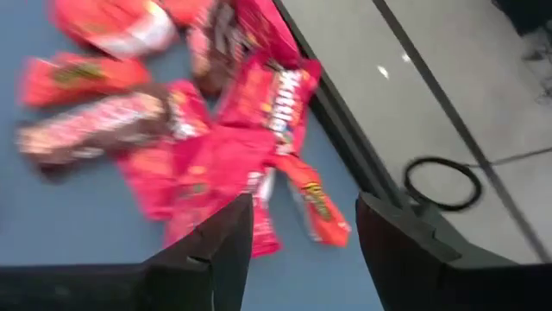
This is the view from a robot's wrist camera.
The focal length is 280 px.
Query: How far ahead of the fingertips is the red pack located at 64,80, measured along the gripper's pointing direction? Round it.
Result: About 8cm.
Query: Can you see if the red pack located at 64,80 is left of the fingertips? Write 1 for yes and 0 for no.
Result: 1
